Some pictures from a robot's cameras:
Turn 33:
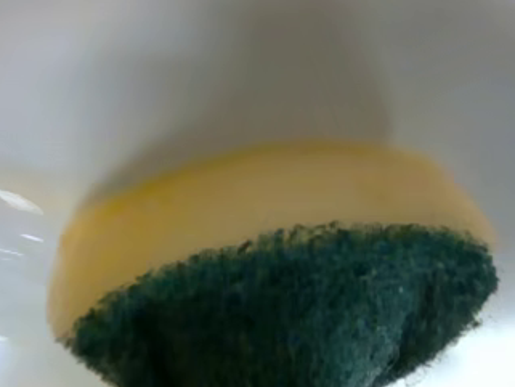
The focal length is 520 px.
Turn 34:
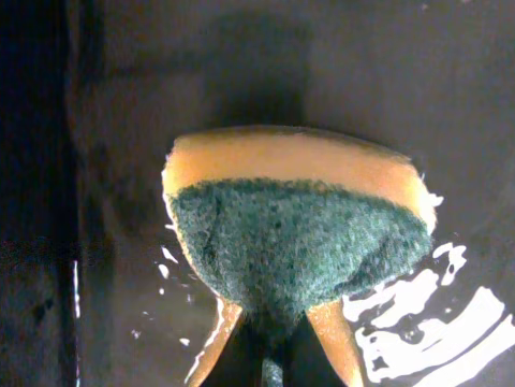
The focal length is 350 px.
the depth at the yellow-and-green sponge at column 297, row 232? Close to 8.6 centimeters.
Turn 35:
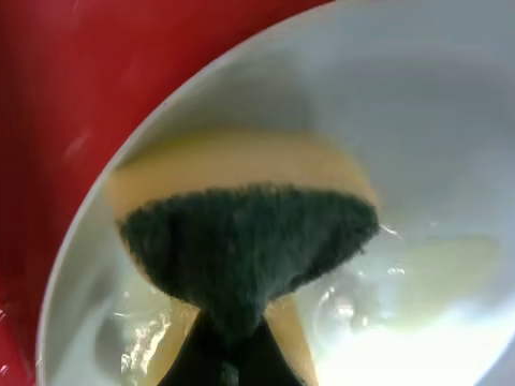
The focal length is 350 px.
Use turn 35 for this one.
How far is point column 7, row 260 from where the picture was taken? Its depth is about 8.7 centimeters.
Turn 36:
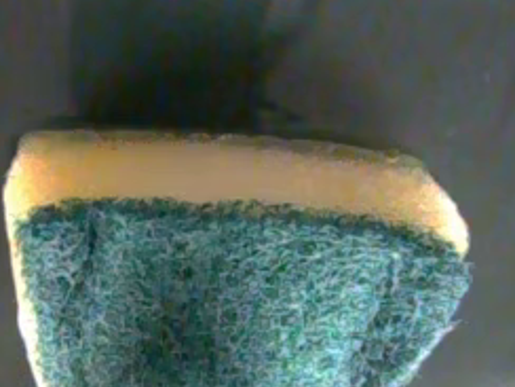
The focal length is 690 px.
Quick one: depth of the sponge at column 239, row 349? Looks like 8.3 centimeters.
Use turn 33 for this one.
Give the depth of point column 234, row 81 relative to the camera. Point column 234, row 81 sits about 7.8 centimeters away.
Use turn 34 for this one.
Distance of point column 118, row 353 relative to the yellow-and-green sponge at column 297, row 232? It comes to 7.0 centimeters.
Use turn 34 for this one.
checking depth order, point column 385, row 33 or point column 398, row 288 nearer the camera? Point column 385, row 33 is nearer.
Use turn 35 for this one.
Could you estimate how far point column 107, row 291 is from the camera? Roughly 9.3 centimeters from the viewpoint.
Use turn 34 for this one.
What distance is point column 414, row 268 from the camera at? About 10.0 centimeters.
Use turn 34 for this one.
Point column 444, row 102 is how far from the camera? It's 8.5 centimeters away.
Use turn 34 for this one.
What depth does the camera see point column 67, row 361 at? Looks like 10.2 centimeters.
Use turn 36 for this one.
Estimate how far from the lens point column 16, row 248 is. I'd estimate 7.6 centimeters.
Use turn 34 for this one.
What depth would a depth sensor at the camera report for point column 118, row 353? Depth: 10.9 centimeters.
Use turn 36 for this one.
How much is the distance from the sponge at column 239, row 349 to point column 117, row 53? The distance is about 4.3 centimeters.
